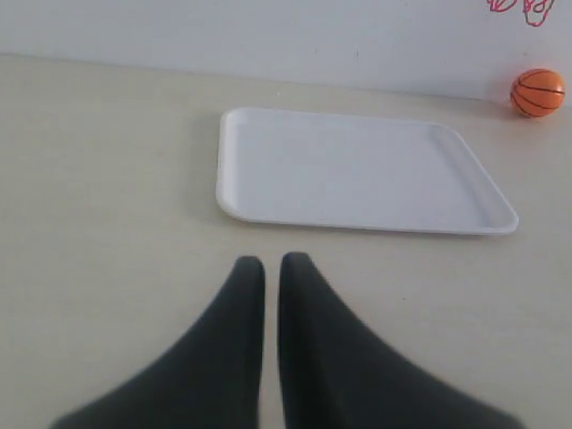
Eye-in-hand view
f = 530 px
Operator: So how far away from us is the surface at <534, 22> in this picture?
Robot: approx. 630 millimeters
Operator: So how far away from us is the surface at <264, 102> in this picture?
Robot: approx. 615 millimeters
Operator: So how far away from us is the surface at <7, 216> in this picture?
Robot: approx. 401 millimeters
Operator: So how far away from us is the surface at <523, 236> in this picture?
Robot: approx. 467 millimeters
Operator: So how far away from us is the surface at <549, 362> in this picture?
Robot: approx. 359 millimeters
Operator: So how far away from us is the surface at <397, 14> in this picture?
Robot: approx. 622 millimeters
